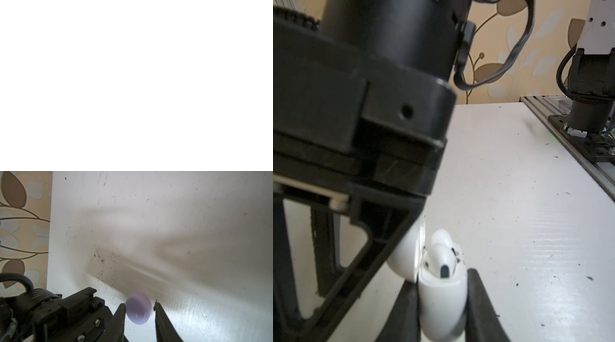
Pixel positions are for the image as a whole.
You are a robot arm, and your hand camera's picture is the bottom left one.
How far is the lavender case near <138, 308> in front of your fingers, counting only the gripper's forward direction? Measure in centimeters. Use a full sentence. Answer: Measured along the approach axis, the fingertips are short of the lavender case near <138, 308> by 4.3cm.
